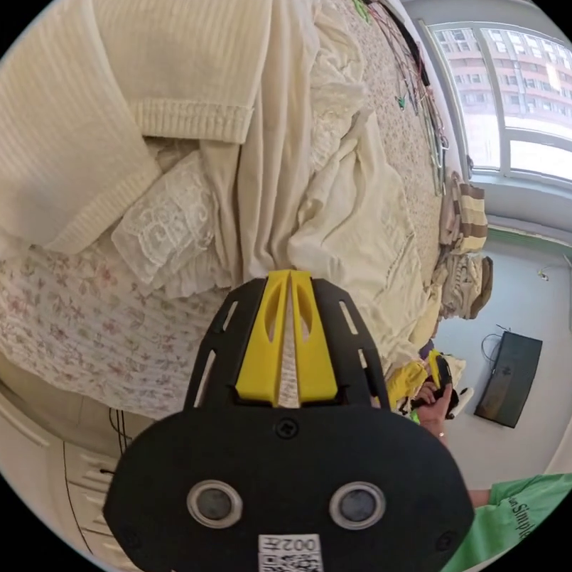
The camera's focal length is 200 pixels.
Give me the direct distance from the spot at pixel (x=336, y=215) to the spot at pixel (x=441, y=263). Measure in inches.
Estimated: 41.0in.
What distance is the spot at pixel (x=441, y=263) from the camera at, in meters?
Around 0.884m.
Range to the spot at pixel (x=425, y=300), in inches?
Roughly 27.7in from the viewpoint.
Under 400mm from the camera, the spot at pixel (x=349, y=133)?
yes
